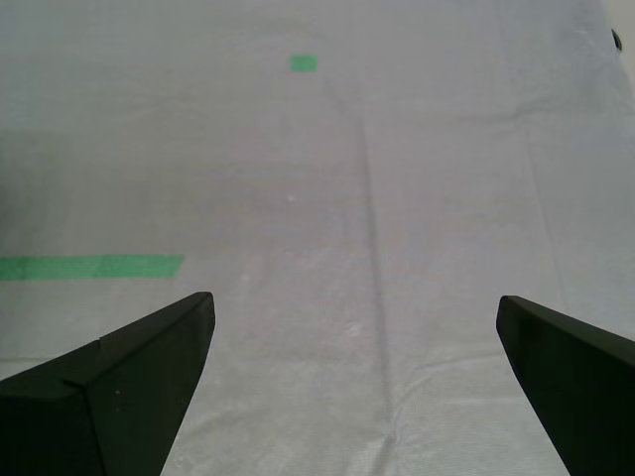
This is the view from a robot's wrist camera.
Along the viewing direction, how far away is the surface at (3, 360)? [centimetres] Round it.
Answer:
About 27 centimetres
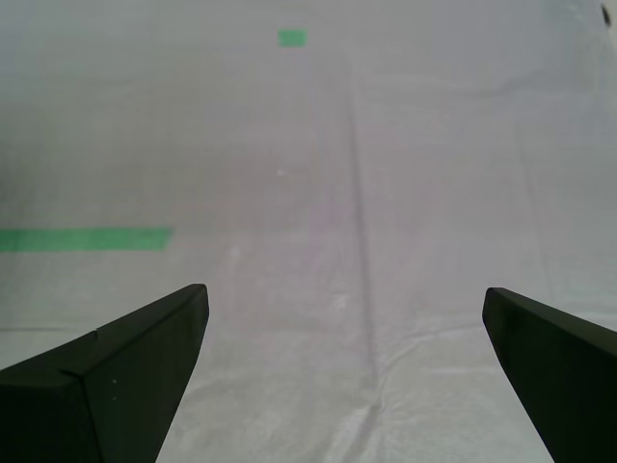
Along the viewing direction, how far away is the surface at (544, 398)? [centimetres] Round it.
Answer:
About 8 centimetres
